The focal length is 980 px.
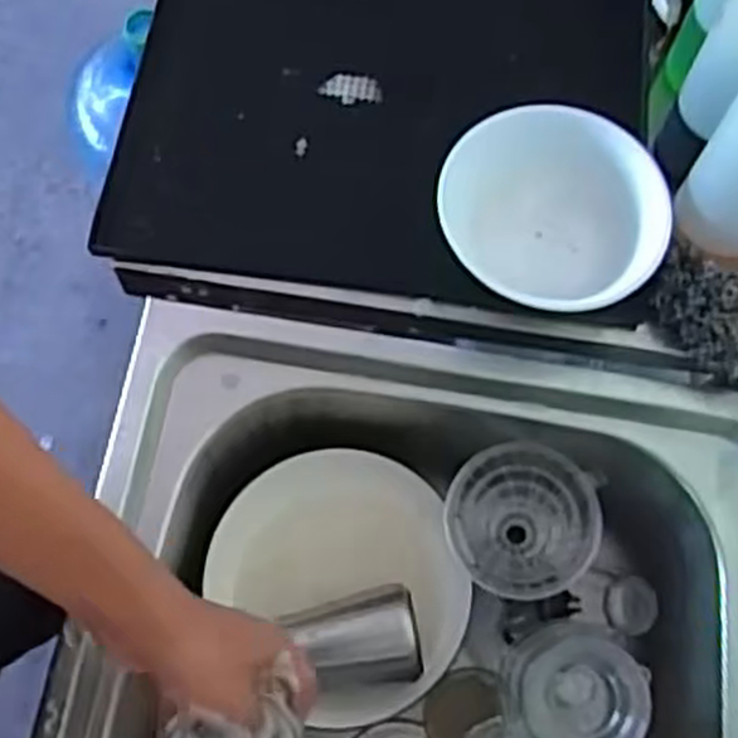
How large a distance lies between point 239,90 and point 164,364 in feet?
0.74

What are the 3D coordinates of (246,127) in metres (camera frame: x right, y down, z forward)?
(-0.096, -0.188, 0.758)

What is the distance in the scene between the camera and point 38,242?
1.64 m

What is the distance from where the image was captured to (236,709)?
54.2cm

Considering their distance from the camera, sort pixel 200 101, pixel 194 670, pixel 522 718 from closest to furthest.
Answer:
pixel 194 670
pixel 522 718
pixel 200 101

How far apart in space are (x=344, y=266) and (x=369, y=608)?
0.829ft

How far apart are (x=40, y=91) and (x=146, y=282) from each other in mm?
1153

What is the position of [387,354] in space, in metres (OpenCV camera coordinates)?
(0.013, -0.011, 0.720)

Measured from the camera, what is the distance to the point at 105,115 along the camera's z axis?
1279 millimetres

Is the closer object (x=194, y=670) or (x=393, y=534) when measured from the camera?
(x=194, y=670)

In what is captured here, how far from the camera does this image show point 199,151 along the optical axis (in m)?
0.75

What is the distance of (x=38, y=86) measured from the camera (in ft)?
5.65

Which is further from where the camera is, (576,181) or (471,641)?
(471,641)

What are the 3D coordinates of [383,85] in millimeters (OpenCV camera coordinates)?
(11, -227, 774)

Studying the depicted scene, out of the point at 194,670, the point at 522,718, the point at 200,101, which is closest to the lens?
the point at 194,670

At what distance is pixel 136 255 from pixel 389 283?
186mm

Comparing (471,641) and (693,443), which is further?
(471,641)

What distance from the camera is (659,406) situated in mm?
716

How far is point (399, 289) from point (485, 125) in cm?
13.4

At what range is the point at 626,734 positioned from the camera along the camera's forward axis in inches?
25.59

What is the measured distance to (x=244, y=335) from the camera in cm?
72.0

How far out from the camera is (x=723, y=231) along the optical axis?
0.67 metres

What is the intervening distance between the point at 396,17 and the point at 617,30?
179 mm
